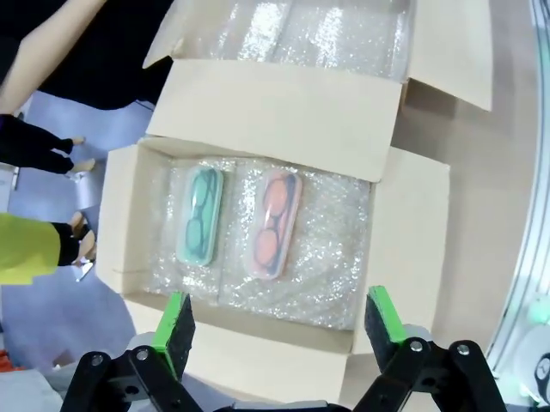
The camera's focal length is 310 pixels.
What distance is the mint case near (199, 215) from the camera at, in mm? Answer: 489 mm.
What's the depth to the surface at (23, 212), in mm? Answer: 2080 mm.
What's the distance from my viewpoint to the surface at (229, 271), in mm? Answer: 494 mm.
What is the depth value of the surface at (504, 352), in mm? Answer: 348 mm.
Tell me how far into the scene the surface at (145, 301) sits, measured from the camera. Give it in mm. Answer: 442 mm.
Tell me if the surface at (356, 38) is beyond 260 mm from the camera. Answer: Yes.
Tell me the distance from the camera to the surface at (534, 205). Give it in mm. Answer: 355 mm.
